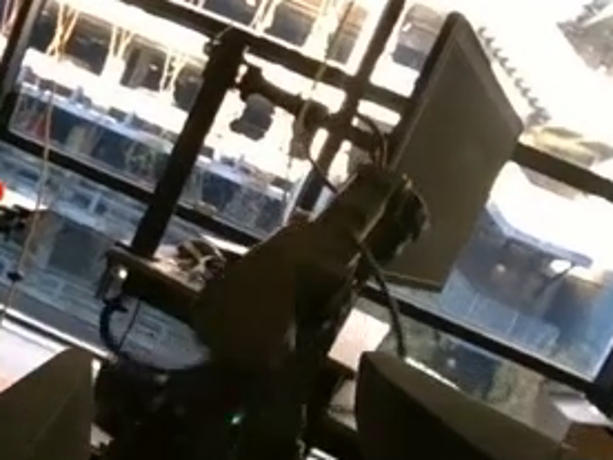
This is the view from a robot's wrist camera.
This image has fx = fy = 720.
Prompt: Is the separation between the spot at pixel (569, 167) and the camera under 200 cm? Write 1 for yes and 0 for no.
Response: 0

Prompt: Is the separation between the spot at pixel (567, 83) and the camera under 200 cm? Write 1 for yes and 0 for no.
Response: 0

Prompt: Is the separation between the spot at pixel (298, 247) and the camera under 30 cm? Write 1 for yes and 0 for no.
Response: 0

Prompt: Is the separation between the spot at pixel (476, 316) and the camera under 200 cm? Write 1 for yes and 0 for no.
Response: 0

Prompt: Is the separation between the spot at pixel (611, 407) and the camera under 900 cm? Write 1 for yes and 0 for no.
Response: 1

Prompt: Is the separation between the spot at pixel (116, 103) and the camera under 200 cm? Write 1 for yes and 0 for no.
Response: 0

